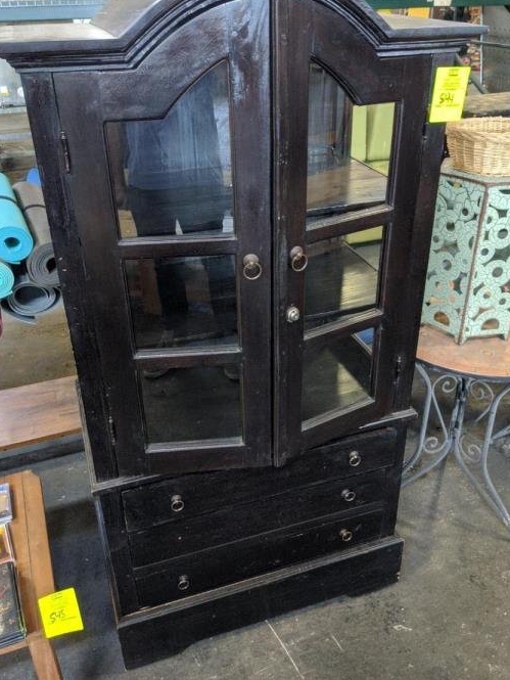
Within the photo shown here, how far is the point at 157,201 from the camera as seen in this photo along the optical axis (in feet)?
3.80

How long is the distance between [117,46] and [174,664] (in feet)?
4.94

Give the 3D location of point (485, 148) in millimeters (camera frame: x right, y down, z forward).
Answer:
(603, -499, 1537)

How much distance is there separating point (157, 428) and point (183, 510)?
0.79 feet

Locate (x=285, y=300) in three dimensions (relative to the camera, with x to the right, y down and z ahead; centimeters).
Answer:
(6, -8, 121)

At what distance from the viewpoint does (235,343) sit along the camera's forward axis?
4.15 ft

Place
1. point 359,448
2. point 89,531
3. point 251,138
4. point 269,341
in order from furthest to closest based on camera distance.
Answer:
point 89,531, point 359,448, point 269,341, point 251,138

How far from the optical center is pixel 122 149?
41.7 inches

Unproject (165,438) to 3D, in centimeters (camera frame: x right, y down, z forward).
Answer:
(-21, 23, 136)

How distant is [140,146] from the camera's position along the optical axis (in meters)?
1.08

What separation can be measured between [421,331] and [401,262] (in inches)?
23.2

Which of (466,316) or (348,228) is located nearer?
(348,228)

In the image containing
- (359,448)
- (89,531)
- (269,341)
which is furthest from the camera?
(89,531)

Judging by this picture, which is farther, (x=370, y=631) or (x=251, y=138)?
(x=370, y=631)

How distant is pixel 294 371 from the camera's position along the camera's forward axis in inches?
51.6

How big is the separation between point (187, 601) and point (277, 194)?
3.61ft

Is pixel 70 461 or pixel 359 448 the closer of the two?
pixel 359 448

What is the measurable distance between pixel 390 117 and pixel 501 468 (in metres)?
1.57

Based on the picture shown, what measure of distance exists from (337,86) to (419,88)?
184mm

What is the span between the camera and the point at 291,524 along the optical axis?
1600mm

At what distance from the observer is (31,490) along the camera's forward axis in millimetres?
1703

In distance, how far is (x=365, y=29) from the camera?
1.05 m

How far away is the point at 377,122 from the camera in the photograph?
1.20m
